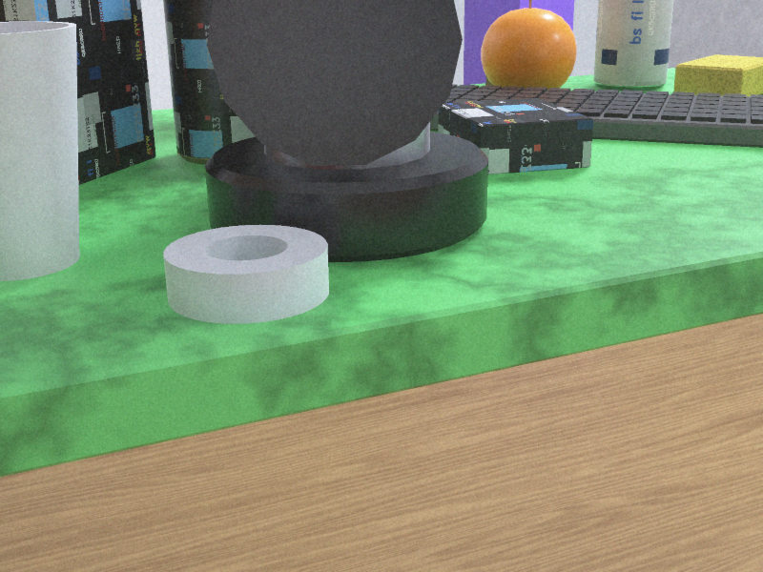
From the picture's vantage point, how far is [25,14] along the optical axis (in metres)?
0.50

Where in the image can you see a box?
(521, 133)

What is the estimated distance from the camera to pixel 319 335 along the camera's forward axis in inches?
13.00

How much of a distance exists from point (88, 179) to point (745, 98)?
0.47 meters

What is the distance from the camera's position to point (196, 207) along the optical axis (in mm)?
492

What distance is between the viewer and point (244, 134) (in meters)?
0.58

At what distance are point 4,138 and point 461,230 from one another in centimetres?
19.3

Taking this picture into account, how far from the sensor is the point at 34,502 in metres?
1.77

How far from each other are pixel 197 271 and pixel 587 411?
1.85 m

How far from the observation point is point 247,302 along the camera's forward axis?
0.34m

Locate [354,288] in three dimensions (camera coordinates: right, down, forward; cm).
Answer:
(-1.1, 0.1, 37.2)

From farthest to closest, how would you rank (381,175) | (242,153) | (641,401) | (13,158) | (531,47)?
(641,401), (531,47), (242,153), (381,175), (13,158)

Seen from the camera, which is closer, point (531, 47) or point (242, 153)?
point (242, 153)

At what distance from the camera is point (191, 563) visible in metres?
1.59

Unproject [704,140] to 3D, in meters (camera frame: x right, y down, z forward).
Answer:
(0.214, -0.096, 0.620)

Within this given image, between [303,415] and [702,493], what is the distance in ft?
2.78

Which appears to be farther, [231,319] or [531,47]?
[531,47]

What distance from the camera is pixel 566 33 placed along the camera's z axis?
785 mm
